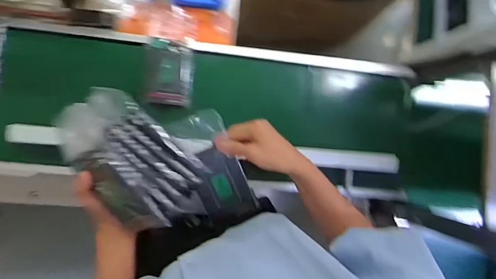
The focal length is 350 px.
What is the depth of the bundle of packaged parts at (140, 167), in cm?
46.9
